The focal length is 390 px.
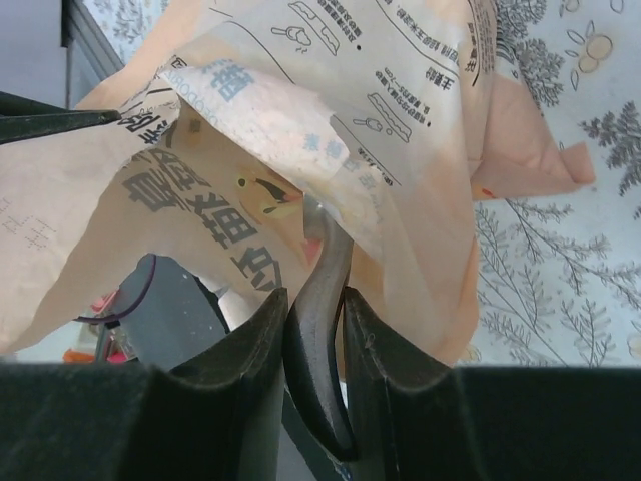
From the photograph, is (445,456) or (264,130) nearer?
(445,456)

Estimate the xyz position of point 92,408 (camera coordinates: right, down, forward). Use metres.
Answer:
(-0.019, 0.013, 0.032)

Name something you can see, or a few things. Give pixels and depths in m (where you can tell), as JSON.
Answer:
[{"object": "curved scoop handle", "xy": [326, 256], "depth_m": 0.141}, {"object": "bag", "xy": [331, 100]}]

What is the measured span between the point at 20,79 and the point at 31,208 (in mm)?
688

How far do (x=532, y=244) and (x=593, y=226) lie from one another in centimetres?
3.2

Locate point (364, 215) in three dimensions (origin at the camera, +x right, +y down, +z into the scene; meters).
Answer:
(0.013, -0.009, 0.121)

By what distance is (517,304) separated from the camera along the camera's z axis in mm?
241

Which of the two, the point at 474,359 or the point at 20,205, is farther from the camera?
the point at 474,359

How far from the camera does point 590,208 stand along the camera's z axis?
0.20 m

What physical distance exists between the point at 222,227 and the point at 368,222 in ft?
0.22

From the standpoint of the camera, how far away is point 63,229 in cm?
12.4

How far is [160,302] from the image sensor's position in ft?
2.07

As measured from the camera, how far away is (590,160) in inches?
7.75

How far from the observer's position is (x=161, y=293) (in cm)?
61.7

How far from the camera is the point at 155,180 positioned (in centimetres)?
14.5

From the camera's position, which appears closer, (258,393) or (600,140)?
(258,393)

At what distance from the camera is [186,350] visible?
609 millimetres

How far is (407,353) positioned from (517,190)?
6.85 inches
